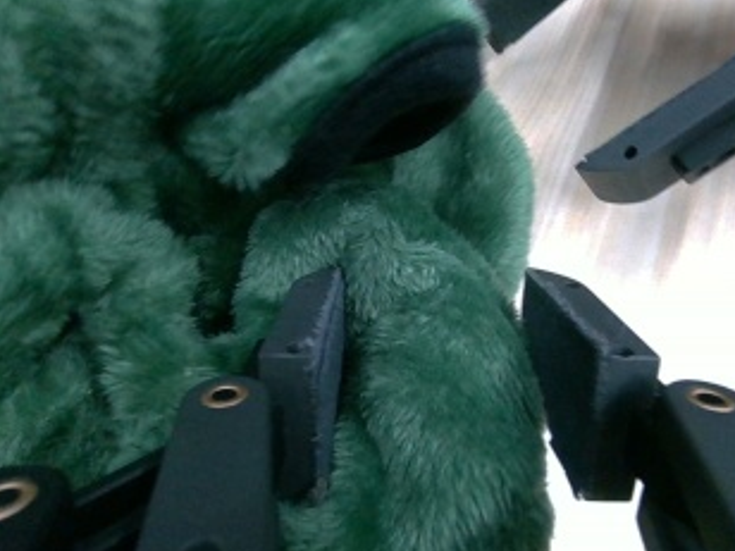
Find the distance between the spot at <342, 459> and the camera. I need it in cm. Answer: 7.3 centimeters
Quick sanity check: the spot at <258, 370> more than 20 centimeters out from the camera? Answer: No
Please estimate how far the spot at <342, 459> lies from the spot at <616, 39>. I need it in cm. Answer: 19.0 centimeters
Find the distance between the spot at <616, 39> and the camera. I need it in cm. Answer: 19.0 centimeters
Please identify which of the spot at <507, 101> and the spot at <235, 437> is nearest the camera. Answer: The spot at <235, 437>
